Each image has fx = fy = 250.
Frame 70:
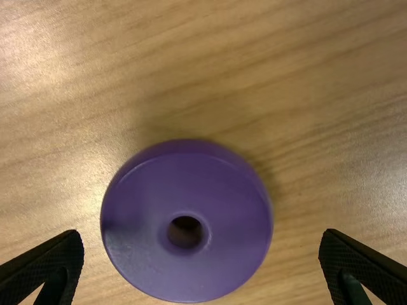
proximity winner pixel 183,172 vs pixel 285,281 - pixel 183,172
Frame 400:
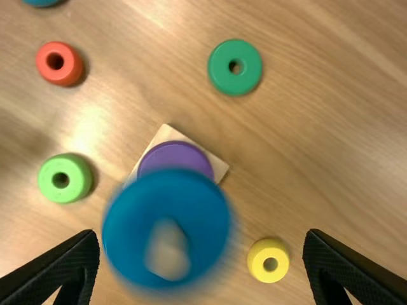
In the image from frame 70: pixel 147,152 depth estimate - 10.4cm
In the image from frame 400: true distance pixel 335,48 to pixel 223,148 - 17.2cm
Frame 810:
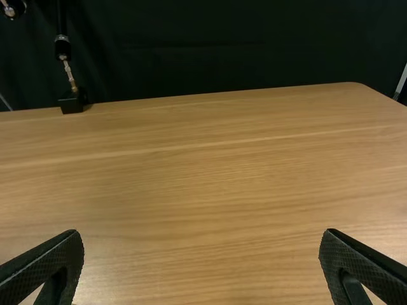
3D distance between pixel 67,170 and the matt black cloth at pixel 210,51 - 47.1cm
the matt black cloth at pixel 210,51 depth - 66.1cm
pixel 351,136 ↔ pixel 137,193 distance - 37.0cm
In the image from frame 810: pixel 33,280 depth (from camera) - 6.9cm
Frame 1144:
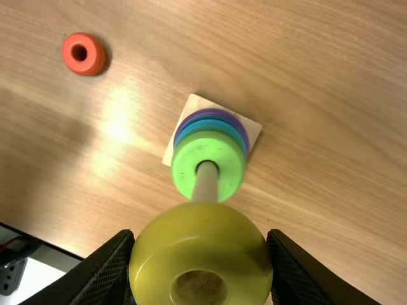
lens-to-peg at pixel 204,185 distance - 13.6cm
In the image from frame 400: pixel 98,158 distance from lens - 27.4cm
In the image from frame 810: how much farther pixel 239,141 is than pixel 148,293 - 20.4cm
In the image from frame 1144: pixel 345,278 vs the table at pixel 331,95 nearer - the table at pixel 331,95
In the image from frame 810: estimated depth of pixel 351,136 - 42.7cm
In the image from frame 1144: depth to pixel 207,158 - 16.9cm
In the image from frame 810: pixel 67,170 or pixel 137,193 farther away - pixel 67,170
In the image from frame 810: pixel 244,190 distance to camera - 32.9cm
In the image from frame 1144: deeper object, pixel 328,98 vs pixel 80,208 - pixel 80,208
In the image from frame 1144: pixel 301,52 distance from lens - 26.0cm
